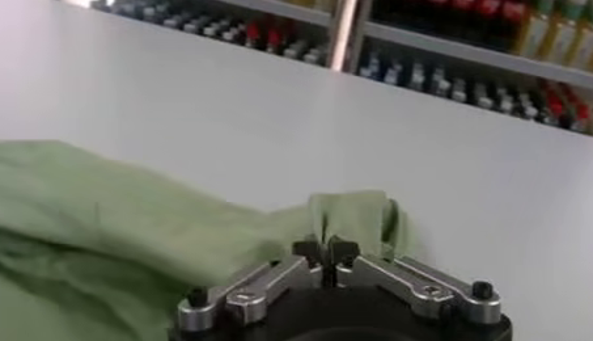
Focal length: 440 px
Estimate the distance from the camera to the spot at pixel x=66, y=19.
(A) 13.6 in (B) 50.6 in (C) 7.0 in (D) 26.2 in

(D) 26.2 in

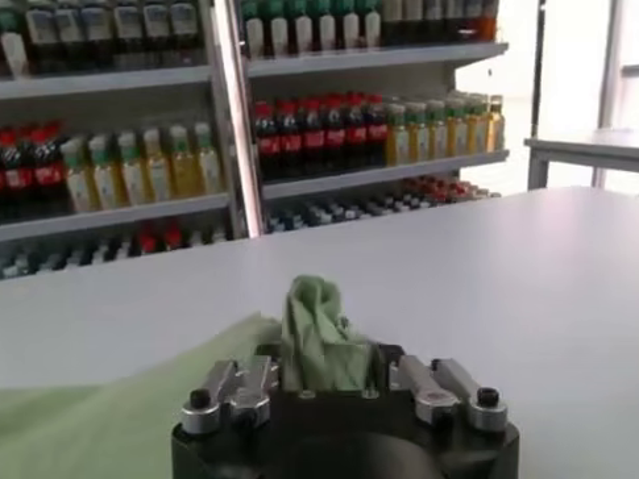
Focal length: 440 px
Estimate the distance from the camera to the spot at pixel x=583, y=191.
(A) 28.5 in (B) 40.8 in (C) 58.4 in

(A) 28.5 in

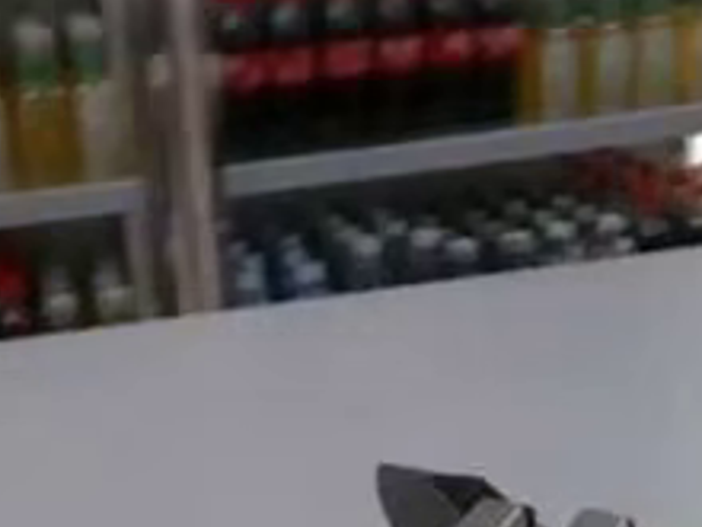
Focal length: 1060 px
Estimate the distance from the camera to the spot at pixel x=250, y=174.
(A) 16.1 in (B) 35.7 in (C) 24.0 in (D) 53.0 in

(D) 53.0 in

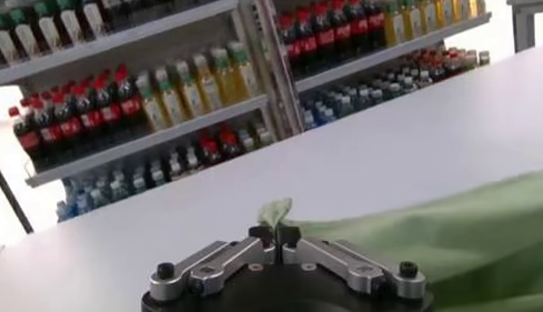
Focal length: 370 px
Estimate the distance from the camera to the spot at pixel x=495, y=180.
(A) 15.6 in (B) 27.2 in

(A) 15.6 in

